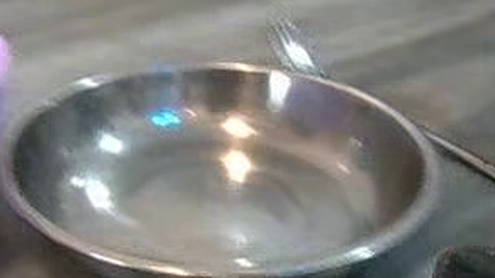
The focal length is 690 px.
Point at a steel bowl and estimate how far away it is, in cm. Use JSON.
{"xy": [217, 172], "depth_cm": 28.2}
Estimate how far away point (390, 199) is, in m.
0.253
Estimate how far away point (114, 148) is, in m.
0.278
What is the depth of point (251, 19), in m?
0.465
